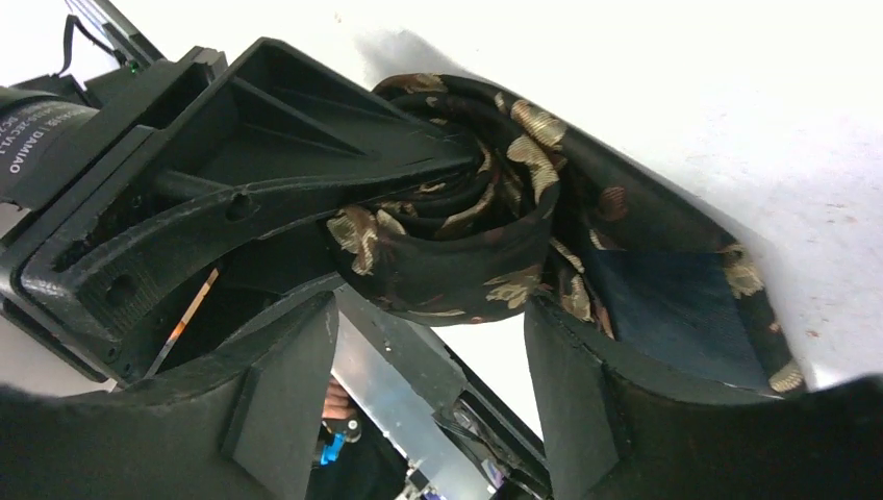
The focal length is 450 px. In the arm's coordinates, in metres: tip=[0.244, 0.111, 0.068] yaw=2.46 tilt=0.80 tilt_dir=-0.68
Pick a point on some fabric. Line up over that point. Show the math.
Fabric: at (504, 234)
Spot straight below the gripper: (428, 304)
Error right in the picture ≈ 0.012 m
Error up in the picture ≈ 0.028 m
Picture right, in the arm's axes = (cos(yaw), sin(yaw)) = (cos(2.46), sin(2.46)) = (-0.777, 0.630)
Picture up, in the arm's axes = (-sin(yaw), cos(yaw)) = (-0.630, -0.777)
Move = error right * picture right + error up * picture up = 0.012 * (-0.777, 0.630) + 0.028 * (-0.630, -0.777) = (-0.027, -0.014) m
Target = tip + move = (0.244, 0.111) + (-0.027, -0.014) = (0.217, 0.097) m
Length of the move = sqrt((-0.027)^2 + (-0.014)^2) = 0.030 m
Already lined up (within 0.02 m)? 0.030 >= 0.02, so no
